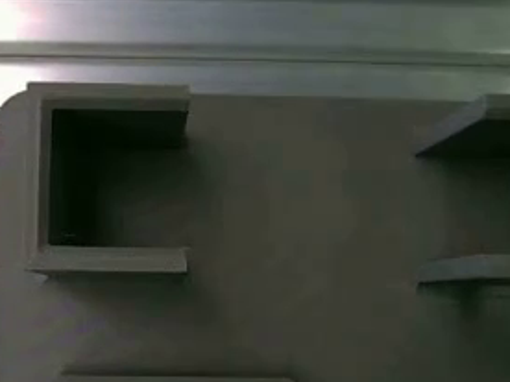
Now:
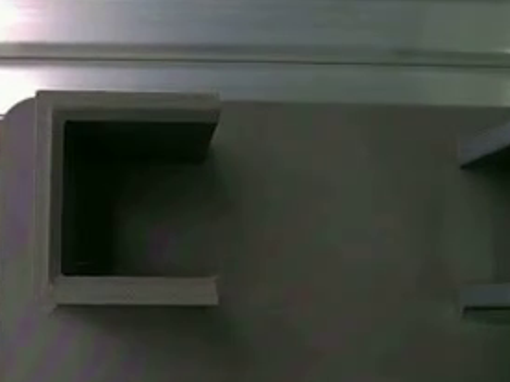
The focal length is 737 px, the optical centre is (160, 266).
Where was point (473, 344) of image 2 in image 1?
[428, 316]
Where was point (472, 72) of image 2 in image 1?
[431, 70]
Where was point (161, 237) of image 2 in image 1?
[145, 218]
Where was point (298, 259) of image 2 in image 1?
[269, 238]
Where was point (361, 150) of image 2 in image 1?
[327, 140]
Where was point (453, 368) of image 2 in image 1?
[410, 338]
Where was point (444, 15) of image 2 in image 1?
[406, 17]
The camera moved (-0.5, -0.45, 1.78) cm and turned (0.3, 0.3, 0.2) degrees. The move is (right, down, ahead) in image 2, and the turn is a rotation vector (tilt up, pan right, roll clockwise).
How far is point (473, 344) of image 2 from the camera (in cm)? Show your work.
Match in image 1: (428, 316)
Lens distortion: small
Without the rotation = (428, 316) rotated by (-0.3, -0.3, -0.2) degrees = (424, 319)
Disparity in x = 424 - 473 = -49 px
Pixels from centre = 424 - 160 = 264 px
Depth = (focal length * move right - pixels from centre * move ahead) / disparity = (737 * (-0.5) - 264 * 1.78) / (-49) = (-368.5 - 469.92) / (-49) = -838.42 / (-49) = 17.1 cm
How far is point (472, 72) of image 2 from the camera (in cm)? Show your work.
Match in image 1: (431, 70)
Lens distortion: small
Without the rotation = (431, 70) rotated by (-0.3, -0.3, -0.2) degrees = (426, 74)
Disparity in x = 426 - 472 = -46 px
Pixels from centre = 426 - 160 = 266 px
Depth = (focal length * move right - pixels from centre * move ahead) / disparity = (737 * (-0.5) - 266 * 1.78) / (-46) = (-368.5 - 473.48) / (-46) = -841.98 / (-46) = 18.3 cm
